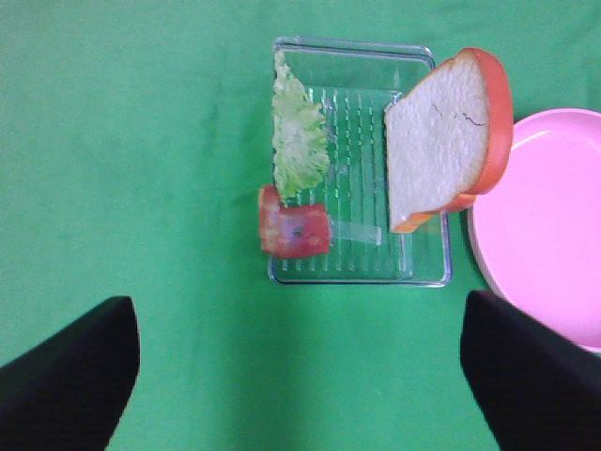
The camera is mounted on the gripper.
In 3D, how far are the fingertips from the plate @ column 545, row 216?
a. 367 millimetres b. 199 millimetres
a
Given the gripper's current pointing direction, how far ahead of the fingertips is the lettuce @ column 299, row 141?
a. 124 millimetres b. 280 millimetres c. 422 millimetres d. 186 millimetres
b
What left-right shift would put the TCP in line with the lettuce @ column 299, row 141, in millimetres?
right 4 millimetres
